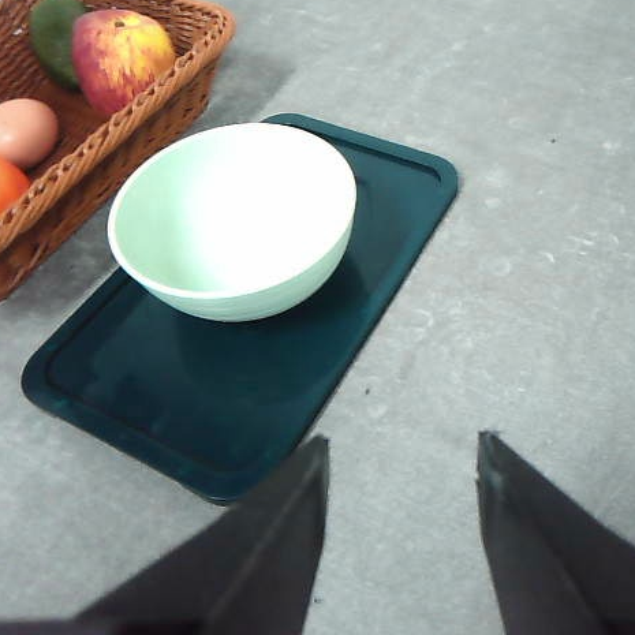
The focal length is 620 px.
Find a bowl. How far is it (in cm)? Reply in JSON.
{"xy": [235, 219], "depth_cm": 38.7}
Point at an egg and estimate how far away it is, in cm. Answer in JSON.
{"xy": [15, 131], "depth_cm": 41.3}
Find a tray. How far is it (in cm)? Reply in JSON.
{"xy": [227, 391], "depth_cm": 33.9}
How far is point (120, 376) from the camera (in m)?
0.35
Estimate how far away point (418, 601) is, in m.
0.28
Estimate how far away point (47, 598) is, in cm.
28.3
